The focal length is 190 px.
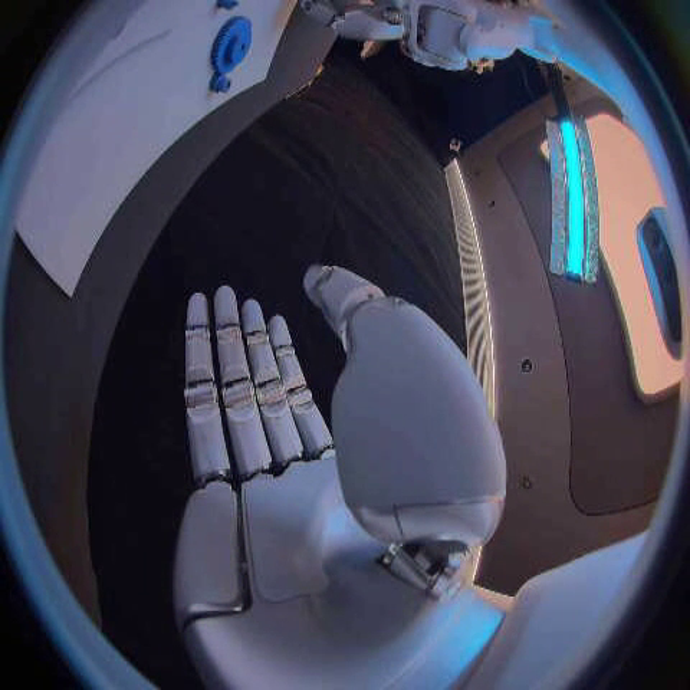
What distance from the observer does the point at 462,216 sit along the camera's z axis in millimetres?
1723

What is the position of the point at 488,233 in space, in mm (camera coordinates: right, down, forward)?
(1475, -885, 1461)

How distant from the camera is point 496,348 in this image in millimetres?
1298

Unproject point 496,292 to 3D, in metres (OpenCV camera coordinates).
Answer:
(1.392, -0.369, 1.354)

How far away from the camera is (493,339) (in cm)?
133.1

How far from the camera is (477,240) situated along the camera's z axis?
5.137 ft

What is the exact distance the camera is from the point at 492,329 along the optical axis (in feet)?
4.447

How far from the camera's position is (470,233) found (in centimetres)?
162.8

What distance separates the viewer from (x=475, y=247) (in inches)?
61.99

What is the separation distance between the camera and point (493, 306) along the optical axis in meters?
1.366

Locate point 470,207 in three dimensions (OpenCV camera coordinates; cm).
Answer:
(147.2, -123.4, 166.3)

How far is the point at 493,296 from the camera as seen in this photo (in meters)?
1.376
